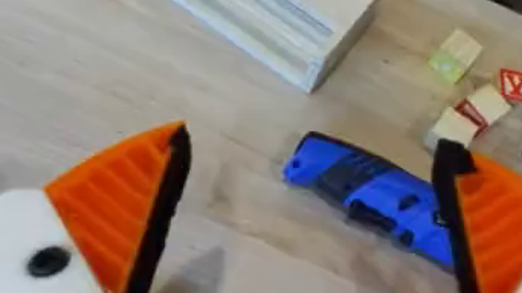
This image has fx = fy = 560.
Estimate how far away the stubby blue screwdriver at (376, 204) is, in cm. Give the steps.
True size: about 4.9 cm
Edges: (365, 225), (397, 166)
Apparent size = sqrt((397 - 365)^2 + (225 - 166)^2) = 67 px
Distance from the camera = focal length * true size / apparent size = 560 * 4.9 / 67 = 41.0 cm
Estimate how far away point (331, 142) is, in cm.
40.8
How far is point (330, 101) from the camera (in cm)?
46.3
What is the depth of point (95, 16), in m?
0.453
